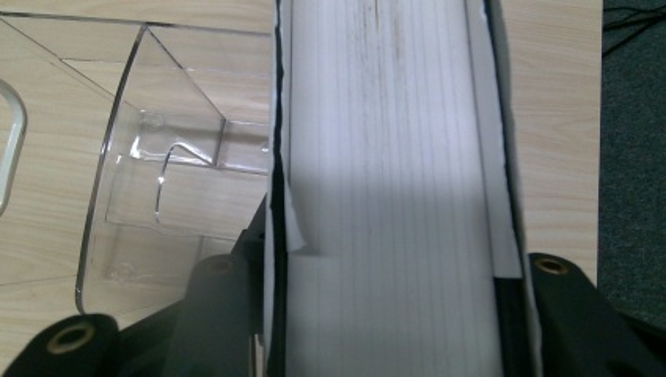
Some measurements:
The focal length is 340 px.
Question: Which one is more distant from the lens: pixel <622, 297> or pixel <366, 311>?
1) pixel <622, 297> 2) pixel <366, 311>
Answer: 1) pixel <622, 297>

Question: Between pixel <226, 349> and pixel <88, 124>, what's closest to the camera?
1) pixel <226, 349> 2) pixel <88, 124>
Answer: 1) pixel <226, 349>

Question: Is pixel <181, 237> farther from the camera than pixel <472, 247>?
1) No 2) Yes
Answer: 2) Yes

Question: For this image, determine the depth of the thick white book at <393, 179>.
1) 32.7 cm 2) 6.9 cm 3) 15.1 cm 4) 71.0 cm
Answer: 2) 6.9 cm

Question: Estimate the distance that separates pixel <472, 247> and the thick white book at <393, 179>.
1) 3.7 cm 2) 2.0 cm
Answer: 2) 2.0 cm

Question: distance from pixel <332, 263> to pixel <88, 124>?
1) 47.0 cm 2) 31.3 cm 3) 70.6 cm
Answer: 2) 31.3 cm

